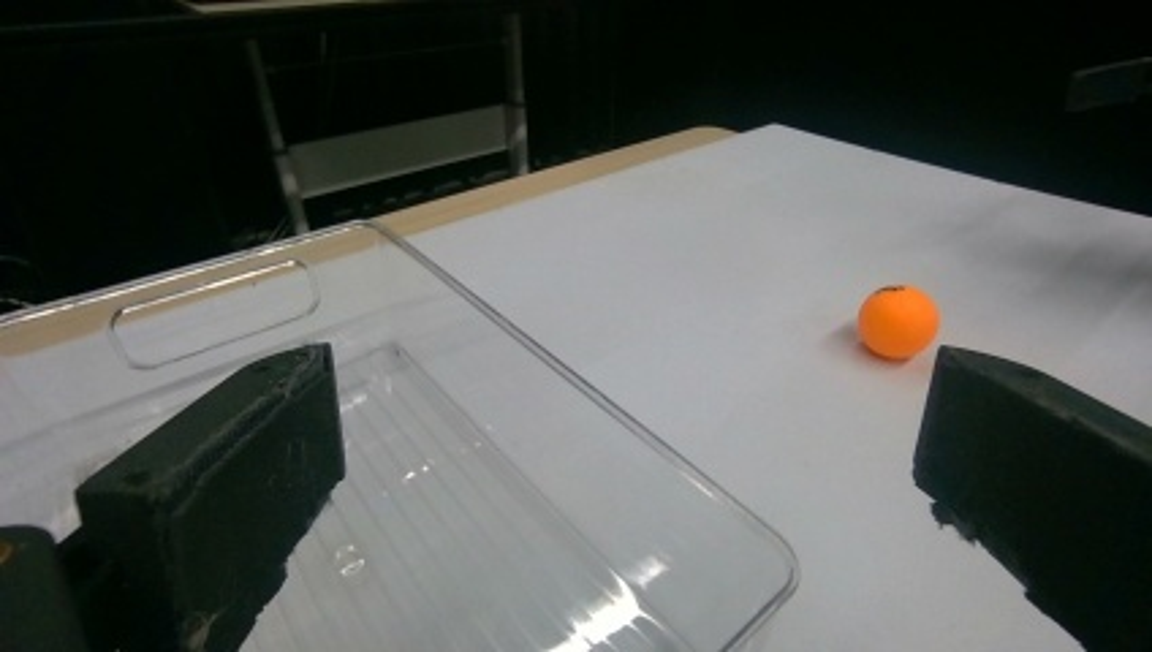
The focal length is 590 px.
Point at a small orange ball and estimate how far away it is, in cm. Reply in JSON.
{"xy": [897, 321], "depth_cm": 31.2}
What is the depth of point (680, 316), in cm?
37.2
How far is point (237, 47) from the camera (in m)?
1.408
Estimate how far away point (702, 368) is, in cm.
32.9
